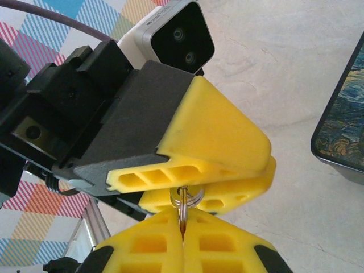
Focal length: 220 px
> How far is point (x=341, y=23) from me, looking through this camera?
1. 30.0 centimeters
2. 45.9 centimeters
1
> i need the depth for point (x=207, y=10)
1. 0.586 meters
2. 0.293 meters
1
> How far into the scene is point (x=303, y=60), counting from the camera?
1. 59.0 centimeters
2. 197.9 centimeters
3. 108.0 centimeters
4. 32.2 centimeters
4
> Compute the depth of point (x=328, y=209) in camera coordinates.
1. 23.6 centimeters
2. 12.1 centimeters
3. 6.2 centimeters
1
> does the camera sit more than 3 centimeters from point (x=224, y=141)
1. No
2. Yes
2
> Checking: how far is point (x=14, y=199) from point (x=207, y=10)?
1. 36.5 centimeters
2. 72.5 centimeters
2
